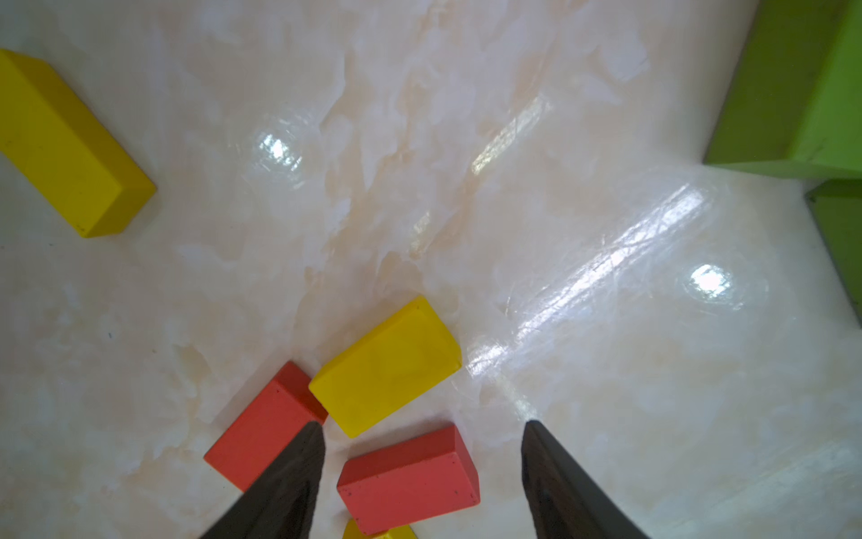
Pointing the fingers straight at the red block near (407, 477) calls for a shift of one centimetre to the left and six centimetres down.
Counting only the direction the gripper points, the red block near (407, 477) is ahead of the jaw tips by two centimetres.
